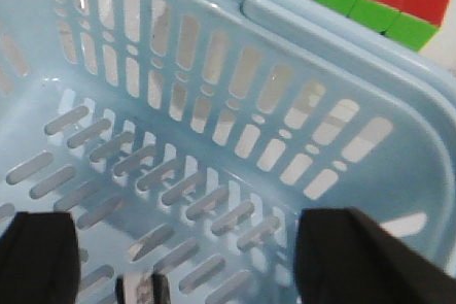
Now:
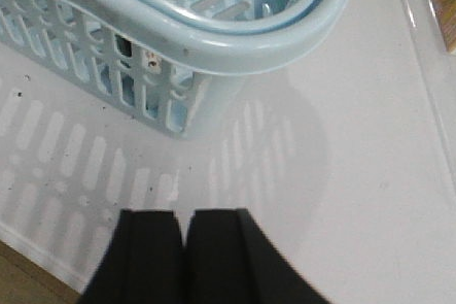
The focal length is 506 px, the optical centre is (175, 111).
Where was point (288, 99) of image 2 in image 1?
out of view
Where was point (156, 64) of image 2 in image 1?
out of view
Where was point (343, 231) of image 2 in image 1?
out of view
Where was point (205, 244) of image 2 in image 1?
on the gripper
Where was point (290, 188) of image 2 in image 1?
out of view
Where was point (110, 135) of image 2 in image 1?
out of view
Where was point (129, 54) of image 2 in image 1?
out of view
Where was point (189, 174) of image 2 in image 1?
out of view
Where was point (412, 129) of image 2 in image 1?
out of view
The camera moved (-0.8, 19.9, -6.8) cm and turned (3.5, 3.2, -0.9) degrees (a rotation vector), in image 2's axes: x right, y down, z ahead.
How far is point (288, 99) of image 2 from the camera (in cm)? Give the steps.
Same point in image 1: out of view, so can't triangulate
Depth by eye ≈ 41.3 cm
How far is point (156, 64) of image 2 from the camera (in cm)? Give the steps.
Same point in image 1: out of view, so can't triangulate
Depth by eye ≈ 29.5 cm
